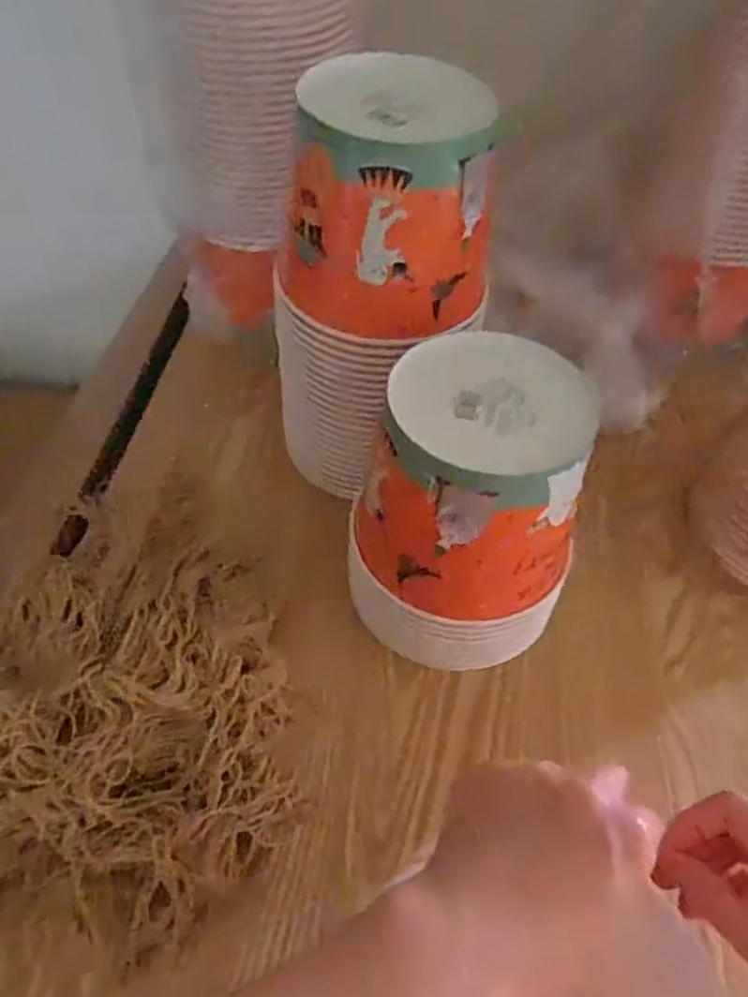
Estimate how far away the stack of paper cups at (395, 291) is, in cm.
55.2
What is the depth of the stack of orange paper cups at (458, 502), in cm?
51.7
